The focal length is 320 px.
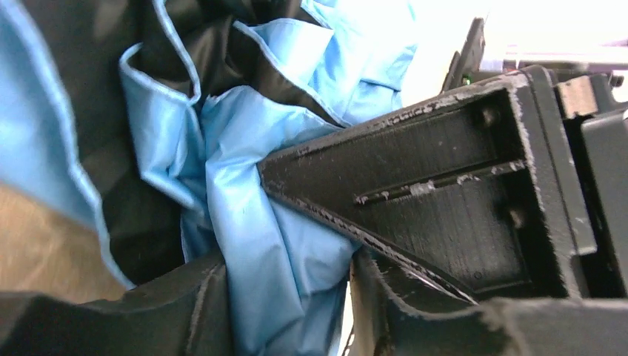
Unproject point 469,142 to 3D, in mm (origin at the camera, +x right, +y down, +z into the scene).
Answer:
(44, -11, 93)

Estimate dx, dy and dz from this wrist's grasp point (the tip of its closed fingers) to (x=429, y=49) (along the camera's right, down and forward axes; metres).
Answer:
(0.117, -0.154, 0.164)

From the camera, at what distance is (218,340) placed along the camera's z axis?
0.090 meters

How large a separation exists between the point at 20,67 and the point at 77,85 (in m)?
0.011

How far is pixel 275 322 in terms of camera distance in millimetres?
103

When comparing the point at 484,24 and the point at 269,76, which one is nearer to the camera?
the point at 269,76

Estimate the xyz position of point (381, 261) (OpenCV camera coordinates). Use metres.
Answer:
(0.020, 0.025, 0.101)

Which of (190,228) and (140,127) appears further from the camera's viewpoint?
(190,228)

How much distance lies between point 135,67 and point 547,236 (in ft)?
0.416

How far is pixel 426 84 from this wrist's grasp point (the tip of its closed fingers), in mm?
253

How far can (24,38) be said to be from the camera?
7.6 cm

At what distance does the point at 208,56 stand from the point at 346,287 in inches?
3.54

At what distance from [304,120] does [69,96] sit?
65mm

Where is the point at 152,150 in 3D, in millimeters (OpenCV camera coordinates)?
(-49, -9, 93)

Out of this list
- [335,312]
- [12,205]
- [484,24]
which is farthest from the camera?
[484,24]

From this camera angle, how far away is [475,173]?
0.302 feet

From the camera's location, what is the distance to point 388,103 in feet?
0.410

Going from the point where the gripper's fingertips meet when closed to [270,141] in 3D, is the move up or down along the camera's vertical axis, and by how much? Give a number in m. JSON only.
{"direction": "up", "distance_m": 0.037}

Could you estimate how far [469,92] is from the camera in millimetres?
91

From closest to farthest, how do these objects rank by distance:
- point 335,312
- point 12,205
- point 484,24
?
point 12,205
point 335,312
point 484,24

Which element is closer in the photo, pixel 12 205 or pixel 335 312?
pixel 12 205

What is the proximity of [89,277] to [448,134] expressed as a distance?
0.122 m

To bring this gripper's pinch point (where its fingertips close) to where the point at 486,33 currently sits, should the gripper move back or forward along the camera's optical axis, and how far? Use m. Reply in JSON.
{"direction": "forward", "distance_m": 0.336}

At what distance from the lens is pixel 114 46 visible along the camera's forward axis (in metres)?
0.090

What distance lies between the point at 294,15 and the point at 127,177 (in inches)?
2.94

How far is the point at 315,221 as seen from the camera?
106 mm

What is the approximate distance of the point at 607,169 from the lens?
0.085 m
